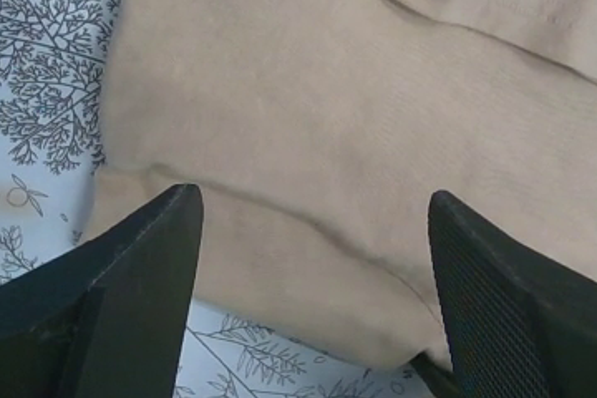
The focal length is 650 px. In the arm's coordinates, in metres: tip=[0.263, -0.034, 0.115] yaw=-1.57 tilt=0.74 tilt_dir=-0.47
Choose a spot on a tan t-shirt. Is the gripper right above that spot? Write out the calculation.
Tan t-shirt: at (370, 20)
Spot straight below the gripper: (209, 117)
Offset right in the picture ~ 0.062 m
Offset up in the picture ~ 0.033 m
Picture right, in the arm's axes = (cos(yaw), sin(yaw)) = (cos(-1.57), sin(-1.57)) = (0.001, -1.000)
Picture up, in the arm's axes = (-sin(yaw), cos(yaw)) = (1.000, 0.001)
Move = offset right * picture right + offset up * picture up = 0.062 * (0.001, -1.000) + 0.033 * (1.000, 0.001) = (0.033, -0.062) m
New position = tip + move = (0.263, -0.034) + (0.033, -0.062) = (0.296, -0.096) m
Distance to move = sqrt(0.033**2 + (-0.062)**2) = 0.070 m
Lined up (within 0.02 m)? 0.070 >= 0.02, so no
